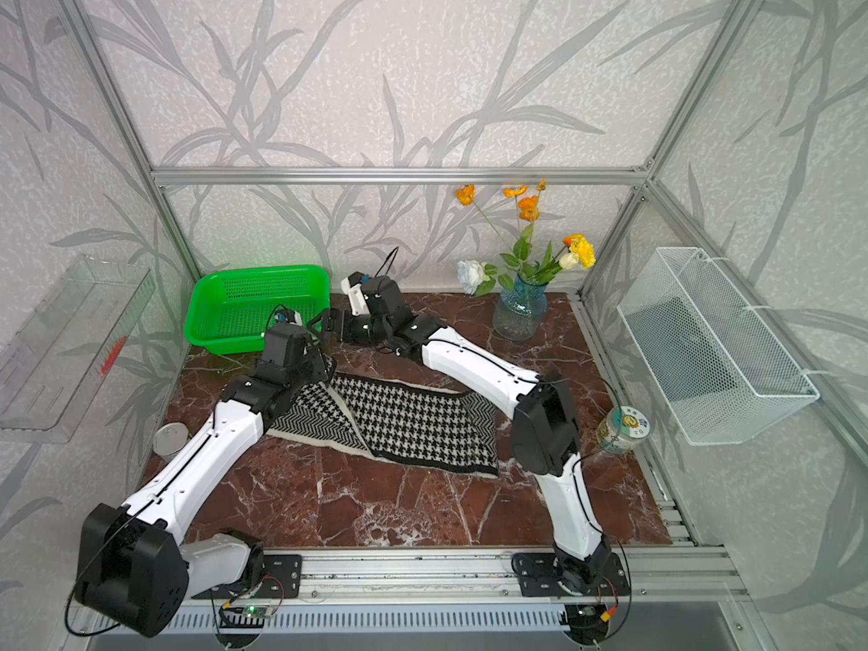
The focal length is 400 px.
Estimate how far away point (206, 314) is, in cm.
113.1
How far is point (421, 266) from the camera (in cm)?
121.6
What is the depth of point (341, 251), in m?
1.172
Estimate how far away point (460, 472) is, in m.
0.863
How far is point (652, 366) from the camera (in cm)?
80.6
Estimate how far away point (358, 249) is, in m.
1.159
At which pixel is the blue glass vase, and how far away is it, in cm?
(519, 311), 103.5 cm
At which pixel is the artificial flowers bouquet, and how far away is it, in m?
(525, 259), 0.941 m
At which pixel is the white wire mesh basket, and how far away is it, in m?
(669, 310), 0.944 m
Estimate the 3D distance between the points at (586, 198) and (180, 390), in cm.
115.9
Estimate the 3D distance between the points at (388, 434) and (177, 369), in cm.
62.3
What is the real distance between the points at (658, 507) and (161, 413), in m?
1.183
